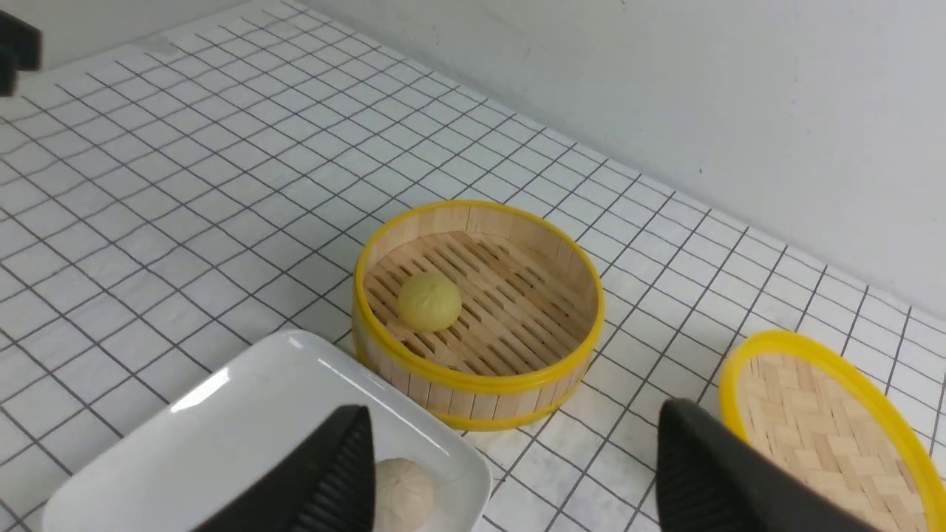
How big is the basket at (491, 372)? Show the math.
Actual size ≈ 22.4 cm
Edge pixels: (374, 235), (579, 380)
Apparent size = sqrt((579 - 374)^2 + (380 - 235)^2) = 251 px
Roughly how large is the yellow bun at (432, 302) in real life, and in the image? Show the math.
Actual size ≈ 5.4 cm
Edge pixels: (398, 302), (461, 302)
Apparent size = 461 - 398 = 63 px
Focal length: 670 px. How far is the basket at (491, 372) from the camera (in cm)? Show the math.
Depth = focal length * actual size / apparent size = 670 * 22.4 / 251 = 59.8 cm
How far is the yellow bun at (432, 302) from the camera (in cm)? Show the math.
Depth = focal length * actual size / apparent size = 670 * 5.4 / 63 = 57.4 cm
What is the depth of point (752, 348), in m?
0.572
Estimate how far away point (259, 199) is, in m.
0.721
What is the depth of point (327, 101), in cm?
87.7
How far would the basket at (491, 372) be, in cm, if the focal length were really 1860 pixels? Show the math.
Depth = focal length * actual size / apparent size = 1860 * 22.4 / 251 = 166.0 cm
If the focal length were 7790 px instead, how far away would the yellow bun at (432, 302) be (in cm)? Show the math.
Depth = focal length * actual size / apparent size = 7790 * 5.4 / 63 = 667.7 cm
